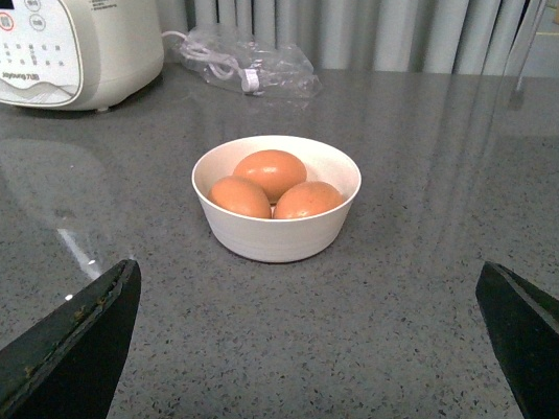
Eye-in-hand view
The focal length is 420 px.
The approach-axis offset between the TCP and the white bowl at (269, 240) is one hundred thirty-one millimetres.
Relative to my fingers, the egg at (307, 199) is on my right.
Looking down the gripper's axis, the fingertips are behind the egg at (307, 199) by one hundred fifty-two millimetres.
